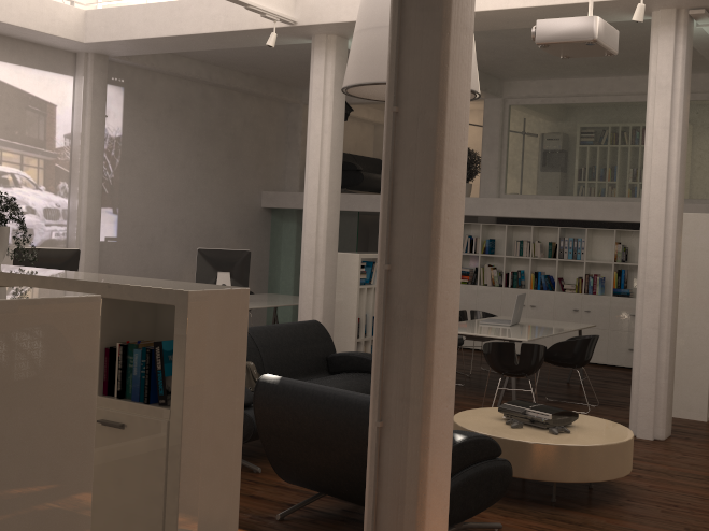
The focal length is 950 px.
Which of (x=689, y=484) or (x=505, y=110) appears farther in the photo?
(x=505, y=110)

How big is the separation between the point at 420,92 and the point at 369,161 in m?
18.1

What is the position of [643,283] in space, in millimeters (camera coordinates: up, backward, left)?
(-206, -11265, -3391)

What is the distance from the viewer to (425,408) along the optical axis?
18.6 feet

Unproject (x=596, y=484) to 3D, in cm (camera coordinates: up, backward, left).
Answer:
(-205, -904, -227)

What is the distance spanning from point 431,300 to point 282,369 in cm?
527

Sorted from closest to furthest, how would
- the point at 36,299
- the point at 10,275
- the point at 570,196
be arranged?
the point at 36,299 < the point at 10,275 < the point at 570,196

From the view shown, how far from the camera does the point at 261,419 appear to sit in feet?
23.7

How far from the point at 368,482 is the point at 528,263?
13144 mm

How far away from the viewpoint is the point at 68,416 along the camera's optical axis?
435cm

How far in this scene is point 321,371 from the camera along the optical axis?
37.2 feet

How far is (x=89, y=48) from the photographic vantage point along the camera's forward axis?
15.4 meters

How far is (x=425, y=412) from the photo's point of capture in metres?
5.66

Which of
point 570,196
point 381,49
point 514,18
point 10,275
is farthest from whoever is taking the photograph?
point 570,196

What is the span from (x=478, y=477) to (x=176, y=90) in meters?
12.9

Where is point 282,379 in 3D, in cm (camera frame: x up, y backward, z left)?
(-86, -717, 54)

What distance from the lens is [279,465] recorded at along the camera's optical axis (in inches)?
290

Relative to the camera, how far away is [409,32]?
5678 mm

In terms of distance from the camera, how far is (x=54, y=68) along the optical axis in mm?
15552

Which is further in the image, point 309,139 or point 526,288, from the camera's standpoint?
point 526,288

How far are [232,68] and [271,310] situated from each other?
5.47 m

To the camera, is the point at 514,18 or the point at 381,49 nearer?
the point at 381,49

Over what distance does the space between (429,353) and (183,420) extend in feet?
4.95
